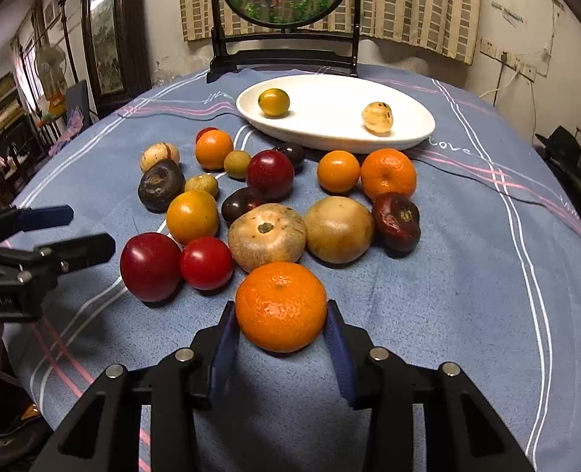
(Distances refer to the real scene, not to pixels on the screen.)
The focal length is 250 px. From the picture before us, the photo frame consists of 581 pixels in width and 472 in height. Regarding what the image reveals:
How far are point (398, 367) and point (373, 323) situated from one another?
0.064 m

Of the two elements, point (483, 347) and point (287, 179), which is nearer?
point (483, 347)

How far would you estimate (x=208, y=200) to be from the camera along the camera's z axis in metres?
0.158

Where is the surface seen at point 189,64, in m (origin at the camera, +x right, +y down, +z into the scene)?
(-0.605, -1.058, 1.164)

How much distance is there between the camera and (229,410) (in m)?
0.095

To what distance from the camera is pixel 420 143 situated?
264 millimetres

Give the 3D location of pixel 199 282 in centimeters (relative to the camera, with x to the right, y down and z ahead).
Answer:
(-5.0, 2.6, 12.9)

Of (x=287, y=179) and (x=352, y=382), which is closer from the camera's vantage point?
(x=352, y=382)

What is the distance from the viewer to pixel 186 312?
5.19 inches

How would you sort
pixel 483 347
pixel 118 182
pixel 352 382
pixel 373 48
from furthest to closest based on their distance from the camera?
pixel 373 48 → pixel 118 182 → pixel 483 347 → pixel 352 382

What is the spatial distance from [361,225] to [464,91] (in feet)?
2.283

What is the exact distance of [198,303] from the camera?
136 millimetres

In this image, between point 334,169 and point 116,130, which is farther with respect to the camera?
point 116,130

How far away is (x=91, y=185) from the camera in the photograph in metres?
0.232

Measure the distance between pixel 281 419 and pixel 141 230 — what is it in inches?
6.76

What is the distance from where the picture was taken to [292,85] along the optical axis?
353 millimetres

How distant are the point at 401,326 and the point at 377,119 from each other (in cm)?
22.5

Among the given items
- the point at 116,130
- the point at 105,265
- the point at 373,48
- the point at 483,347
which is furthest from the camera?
the point at 373,48

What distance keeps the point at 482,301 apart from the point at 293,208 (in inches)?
6.22

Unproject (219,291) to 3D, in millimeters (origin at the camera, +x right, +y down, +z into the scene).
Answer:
(-43, 33, 142)

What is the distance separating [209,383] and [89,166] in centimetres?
37.0

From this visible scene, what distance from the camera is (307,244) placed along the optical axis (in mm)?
154

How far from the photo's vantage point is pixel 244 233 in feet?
0.453
